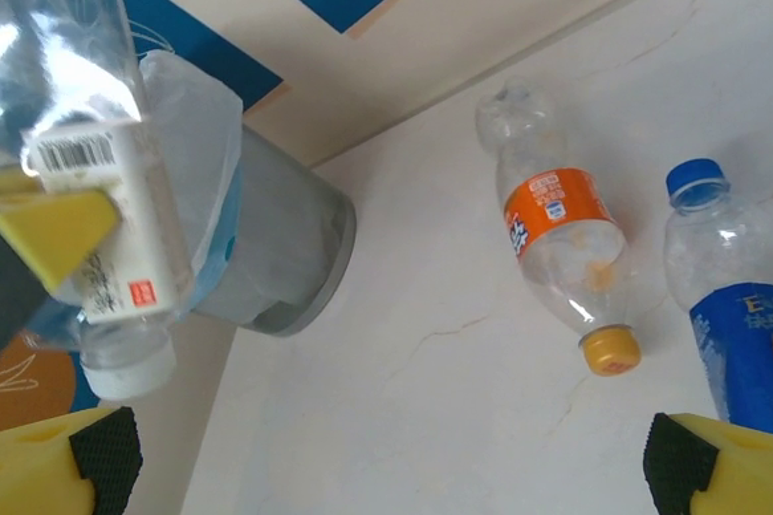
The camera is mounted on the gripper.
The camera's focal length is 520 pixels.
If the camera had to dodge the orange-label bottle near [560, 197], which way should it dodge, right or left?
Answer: left
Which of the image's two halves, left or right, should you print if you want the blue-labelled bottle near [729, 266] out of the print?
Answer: left
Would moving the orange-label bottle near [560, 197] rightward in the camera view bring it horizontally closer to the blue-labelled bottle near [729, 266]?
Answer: yes
